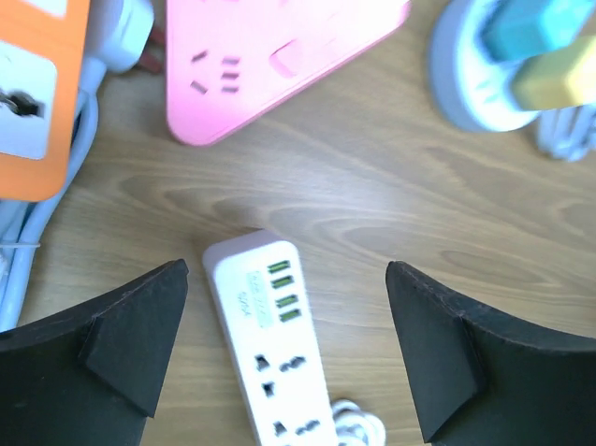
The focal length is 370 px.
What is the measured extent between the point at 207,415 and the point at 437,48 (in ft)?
0.940

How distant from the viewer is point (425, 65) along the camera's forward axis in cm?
25.6

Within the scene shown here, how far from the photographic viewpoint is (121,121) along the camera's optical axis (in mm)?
188

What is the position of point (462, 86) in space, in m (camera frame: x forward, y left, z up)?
(0.235, -0.107, 0.088)

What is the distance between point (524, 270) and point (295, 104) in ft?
0.915

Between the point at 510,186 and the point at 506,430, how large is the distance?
297 millimetres

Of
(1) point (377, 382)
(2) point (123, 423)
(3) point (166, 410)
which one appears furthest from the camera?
(1) point (377, 382)

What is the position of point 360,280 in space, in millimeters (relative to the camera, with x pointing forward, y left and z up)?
(270, -46, -42)

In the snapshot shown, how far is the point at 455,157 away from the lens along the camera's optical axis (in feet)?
0.935

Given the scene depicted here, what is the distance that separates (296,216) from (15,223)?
0.146 m

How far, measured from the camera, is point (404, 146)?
0.863ft

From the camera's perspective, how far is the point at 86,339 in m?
0.081

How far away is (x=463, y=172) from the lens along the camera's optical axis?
29.1 centimetres

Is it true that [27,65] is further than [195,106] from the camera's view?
No

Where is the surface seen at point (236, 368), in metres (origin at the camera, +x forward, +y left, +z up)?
(0.224, 0.038, -0.090)

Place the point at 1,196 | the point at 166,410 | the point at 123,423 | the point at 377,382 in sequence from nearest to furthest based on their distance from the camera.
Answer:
the point at 123,423, the point at 1,196, the point at 166,410, the point at 377,382

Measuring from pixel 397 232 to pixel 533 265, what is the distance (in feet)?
0.581

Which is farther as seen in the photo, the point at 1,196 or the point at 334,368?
the point at 334,368

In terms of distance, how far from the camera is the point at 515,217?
1.074 ft

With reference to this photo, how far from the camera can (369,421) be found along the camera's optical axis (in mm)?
270

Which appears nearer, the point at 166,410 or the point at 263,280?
the point at 263,280

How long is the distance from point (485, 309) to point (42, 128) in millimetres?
148

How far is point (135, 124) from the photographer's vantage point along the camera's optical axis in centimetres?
19.1
